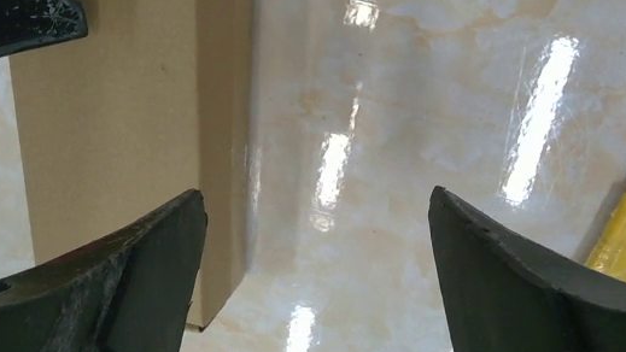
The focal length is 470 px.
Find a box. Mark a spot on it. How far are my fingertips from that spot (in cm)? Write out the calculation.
Where the fingertips would meet: pixel (317, 202), depth ≈ 14.9 cm
Box: pixel (132, 112), depth ≈ 19.1 cm
Forward = object depth - fingertip depth = 19.1 - 14.9 = 4.2 cm
Right of the fingertips ≈ -7.6 cm
Down from the fingertips ≈ -3.0 cm
Total distance = √(forward² + right² + down²) = √(4.2² + (-7.6)² + (-3.0)²) = 9.2 cm
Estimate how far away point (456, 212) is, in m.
0.120
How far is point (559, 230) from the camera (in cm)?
22.6
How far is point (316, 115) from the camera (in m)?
0.233
